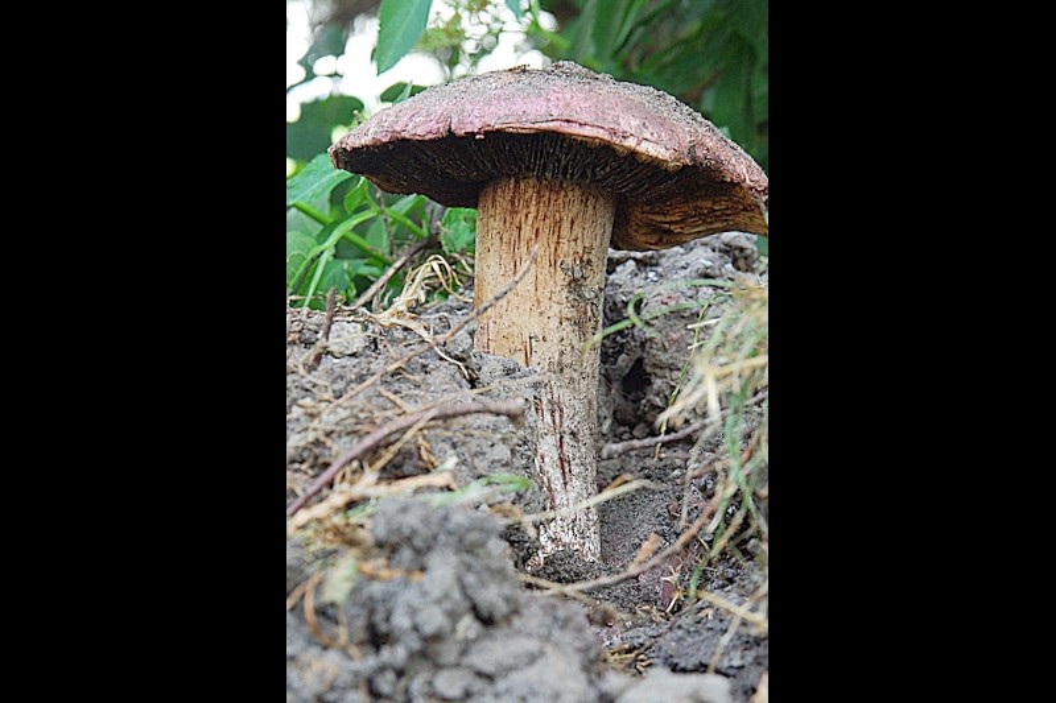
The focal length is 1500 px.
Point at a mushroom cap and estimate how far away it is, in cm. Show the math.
Pixel: (568, 148)
Edges: (350, 132), (766, 180)
Apparent size = √((766 - 350)² + (180 - 132)²) = 419 px
Actual size ≈ 11.5 cm
Distance = focal length × actual size / apparent size = 1500 × 11.5 / 419 = 41.2 cm
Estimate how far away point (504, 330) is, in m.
0.441
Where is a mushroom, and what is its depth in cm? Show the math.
Pixel: (564, 207)
Edges: (540, 73), (595, 559)
Apparent size = √((595 - 540)² + (559 - 73)²) = 489 px
Actual size ≈ 14.3 cm
Distance = focal length × actual size / apparent size = 1500 × 14.3 / 489 = 43.9 cm
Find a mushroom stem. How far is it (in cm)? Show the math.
Pixel: (551, 330)
Edges: (535, 180), (585, 559)
Apparent size = √((585 - 535)² + (559 - 180)²) = 382 px
Actual size ≈ 11.3 cm
Distance = focal length × actual size / apparent size = 1500 × 11.3 / 382 = 44.4 cm
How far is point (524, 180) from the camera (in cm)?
43.5
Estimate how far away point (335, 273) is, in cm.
59.0
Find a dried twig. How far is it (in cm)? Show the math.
Pixel: (395, 429)
Edges: (287, 508), (519, 400)
Apparent size = √((519 - 287)² + (508 - 400)²) = 256 px
Actual size ≈ 5.9 cm
Distance = focal length × actual size / apparent size = 1500 × 5.9 / 256 = 34.6 cm
